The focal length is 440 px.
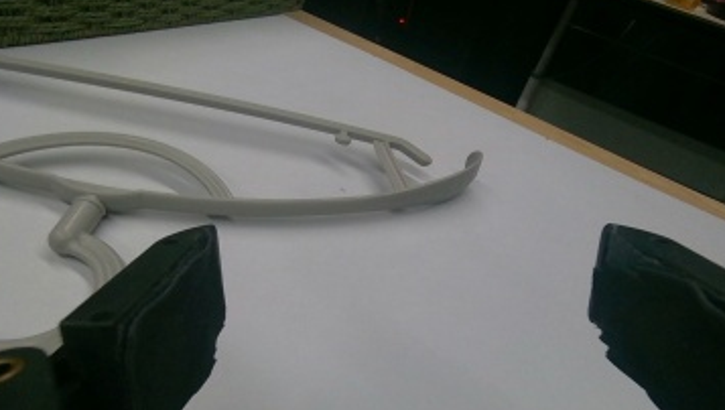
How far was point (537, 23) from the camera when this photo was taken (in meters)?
1.59

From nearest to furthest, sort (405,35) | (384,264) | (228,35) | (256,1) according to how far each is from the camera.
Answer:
(384,264)
(228,35)
(256,1)
(405,35)

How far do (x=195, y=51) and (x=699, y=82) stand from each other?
159.8 centimetres

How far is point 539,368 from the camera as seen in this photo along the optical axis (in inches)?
7.90

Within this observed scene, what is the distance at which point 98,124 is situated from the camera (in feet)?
0.87

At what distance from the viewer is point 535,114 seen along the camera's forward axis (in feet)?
5.58

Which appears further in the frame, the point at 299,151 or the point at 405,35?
the point at 405,35

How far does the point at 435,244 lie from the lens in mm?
254

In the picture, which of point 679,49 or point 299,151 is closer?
point 299,151

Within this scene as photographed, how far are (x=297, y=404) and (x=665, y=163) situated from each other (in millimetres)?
1739

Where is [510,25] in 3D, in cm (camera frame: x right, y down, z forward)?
(55.3, -66.9, 165.2)

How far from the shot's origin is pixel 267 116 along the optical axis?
11.76 inches

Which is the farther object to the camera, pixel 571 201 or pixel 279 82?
pixel 279 82

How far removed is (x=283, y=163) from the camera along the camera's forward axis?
0.920ft

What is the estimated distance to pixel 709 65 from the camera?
1361mm

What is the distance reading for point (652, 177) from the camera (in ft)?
1.47

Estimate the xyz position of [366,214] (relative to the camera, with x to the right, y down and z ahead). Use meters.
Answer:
(0.002, 0.006, 0.260)

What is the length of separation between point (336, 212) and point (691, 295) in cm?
19.1

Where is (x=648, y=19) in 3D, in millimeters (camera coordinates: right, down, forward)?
(643, -417, 988)

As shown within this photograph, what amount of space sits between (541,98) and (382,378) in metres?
1.70

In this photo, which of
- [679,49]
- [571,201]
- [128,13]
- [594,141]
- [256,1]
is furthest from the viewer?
[594,141]

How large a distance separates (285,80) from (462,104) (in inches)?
6.80

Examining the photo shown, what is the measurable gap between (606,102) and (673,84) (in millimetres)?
200
